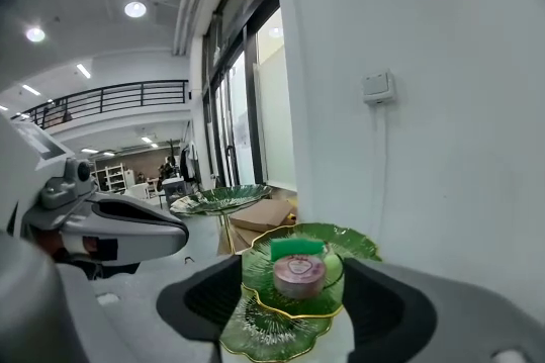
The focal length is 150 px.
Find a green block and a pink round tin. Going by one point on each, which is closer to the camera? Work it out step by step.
Green block: pixel (297, 248), depth ≈ 22.2 cm
Pink round tin: pixel (299, 275), depth ≈ 16.1 cm
Comparison: 16.1 < 22.2
Answer: pink round tin
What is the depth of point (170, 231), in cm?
10.7
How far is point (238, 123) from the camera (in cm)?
187.3
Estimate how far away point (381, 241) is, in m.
0.44
